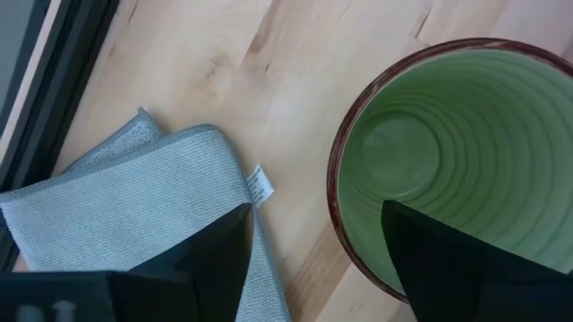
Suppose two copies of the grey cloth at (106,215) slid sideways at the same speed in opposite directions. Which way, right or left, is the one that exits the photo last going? right
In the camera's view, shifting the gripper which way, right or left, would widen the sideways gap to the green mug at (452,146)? left
